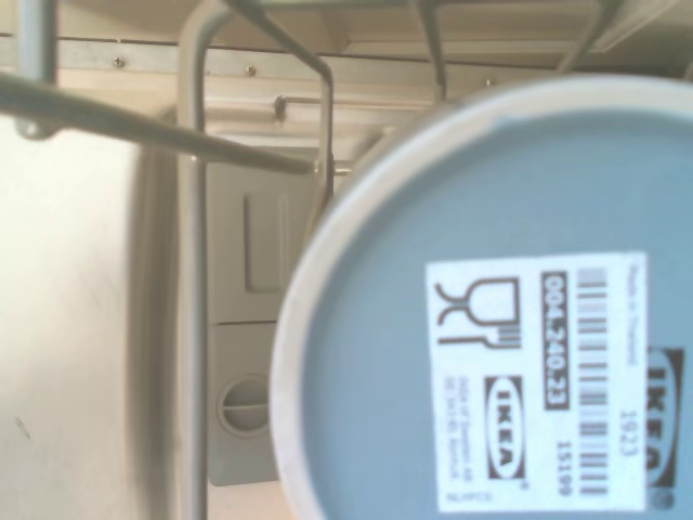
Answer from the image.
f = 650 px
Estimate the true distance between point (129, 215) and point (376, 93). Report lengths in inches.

Straight-line distance, point (129, 215) to point (376, 93): 6.4 in.

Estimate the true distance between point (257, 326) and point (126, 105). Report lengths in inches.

Straight-line distance, point (257, 326) to point (126, 105): 5.7 in.

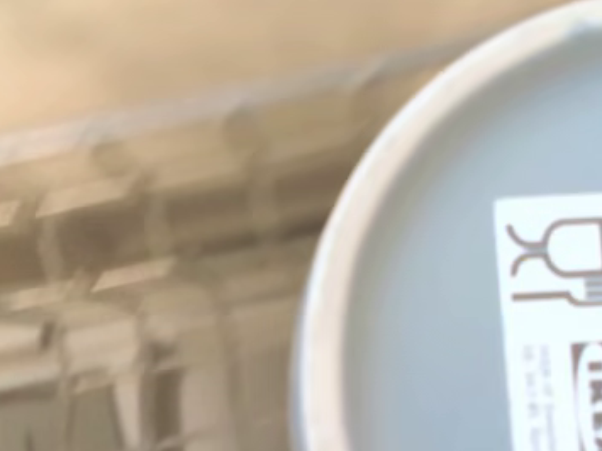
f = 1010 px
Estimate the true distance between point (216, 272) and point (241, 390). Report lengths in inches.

Straight-line distance, point (216, 272) to point (241, 390): 3.0 in.

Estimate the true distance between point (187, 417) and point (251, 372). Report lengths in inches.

Straight-line distance, point (187, 417) to point (251, 372): 1.9 in.

